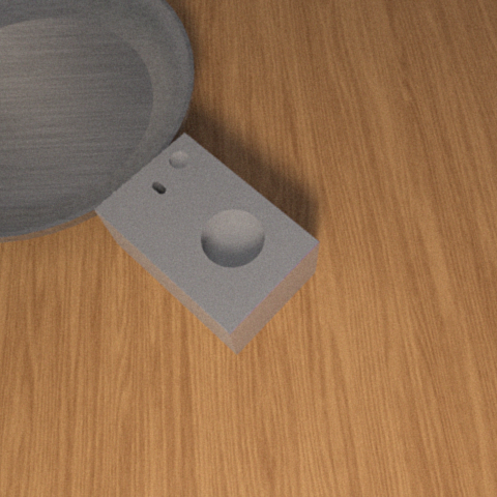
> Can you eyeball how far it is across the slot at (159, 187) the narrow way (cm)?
0.5 centimeters
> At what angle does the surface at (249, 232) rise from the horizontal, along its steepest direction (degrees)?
1 deg
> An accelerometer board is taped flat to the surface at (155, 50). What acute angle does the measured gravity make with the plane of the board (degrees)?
66 deg
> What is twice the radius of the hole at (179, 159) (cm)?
1.2 centimeters
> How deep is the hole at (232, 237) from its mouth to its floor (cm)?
1.5 centimeters
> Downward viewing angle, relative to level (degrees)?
66 deg
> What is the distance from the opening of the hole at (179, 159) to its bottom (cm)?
0.4 centimeters
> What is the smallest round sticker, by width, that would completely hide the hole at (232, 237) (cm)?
3.7 centimeters
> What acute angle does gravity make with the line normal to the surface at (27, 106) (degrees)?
0 deg
